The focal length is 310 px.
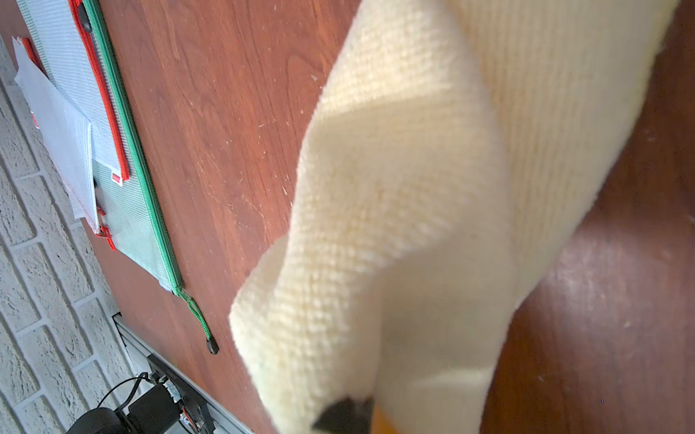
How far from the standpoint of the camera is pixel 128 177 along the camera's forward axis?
1.008 ft

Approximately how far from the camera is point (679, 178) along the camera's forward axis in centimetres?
8.4

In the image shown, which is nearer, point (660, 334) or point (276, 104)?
point (660, 334)

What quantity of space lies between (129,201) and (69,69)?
0.467 feet

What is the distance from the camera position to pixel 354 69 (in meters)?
0.071

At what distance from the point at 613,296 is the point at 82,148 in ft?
1.627

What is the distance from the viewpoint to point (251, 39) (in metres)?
0.152

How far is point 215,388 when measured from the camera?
0.385 meters

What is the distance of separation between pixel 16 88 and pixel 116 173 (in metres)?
0.464

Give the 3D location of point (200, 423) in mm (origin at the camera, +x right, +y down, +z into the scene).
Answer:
(-208, 269, 444)

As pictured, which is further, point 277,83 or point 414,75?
point 277,83

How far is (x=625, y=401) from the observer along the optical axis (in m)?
0.112

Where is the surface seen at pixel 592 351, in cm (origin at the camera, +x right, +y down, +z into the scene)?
(8.2, 4.2, 11.2)

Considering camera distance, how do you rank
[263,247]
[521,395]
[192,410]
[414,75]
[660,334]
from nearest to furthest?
1. [414,75]
2. [660,334]
3. [521,395]
4. [263,247]
5. [192,410]

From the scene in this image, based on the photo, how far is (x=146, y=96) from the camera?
23.6 centimetres

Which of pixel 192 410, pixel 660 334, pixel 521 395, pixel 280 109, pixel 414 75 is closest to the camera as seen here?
pixel 414 75

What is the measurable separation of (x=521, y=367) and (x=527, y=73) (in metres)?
0.106

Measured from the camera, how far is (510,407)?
14.0cm

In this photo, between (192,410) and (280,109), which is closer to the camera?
(280,109)

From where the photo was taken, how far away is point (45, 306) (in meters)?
0.594

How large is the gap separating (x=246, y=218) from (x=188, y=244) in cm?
10.9

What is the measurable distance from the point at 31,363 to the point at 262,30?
799mm

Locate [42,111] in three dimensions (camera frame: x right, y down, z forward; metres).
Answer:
(-0.455, -0.147, 0.431)
